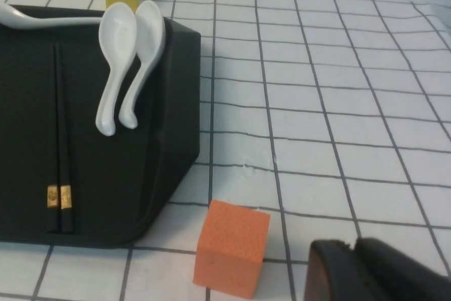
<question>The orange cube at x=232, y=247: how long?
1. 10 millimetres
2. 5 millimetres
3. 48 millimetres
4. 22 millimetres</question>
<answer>3. 48 millimetres</answer>
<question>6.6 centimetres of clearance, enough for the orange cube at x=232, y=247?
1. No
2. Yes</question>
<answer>2. Yes</answer>
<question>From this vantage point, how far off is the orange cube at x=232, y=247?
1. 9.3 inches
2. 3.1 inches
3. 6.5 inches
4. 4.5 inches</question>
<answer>1. 9.3 inches</answer>
